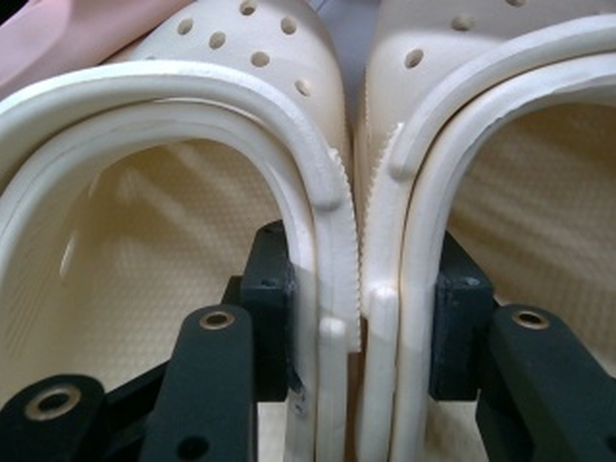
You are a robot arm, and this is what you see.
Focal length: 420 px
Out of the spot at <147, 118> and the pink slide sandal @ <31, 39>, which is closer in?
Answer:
the spot at <147, 118>
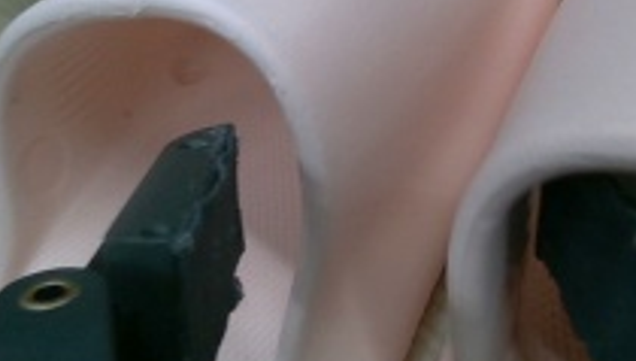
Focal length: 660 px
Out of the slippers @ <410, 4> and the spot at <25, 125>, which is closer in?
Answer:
the slippers @ <410, 4>
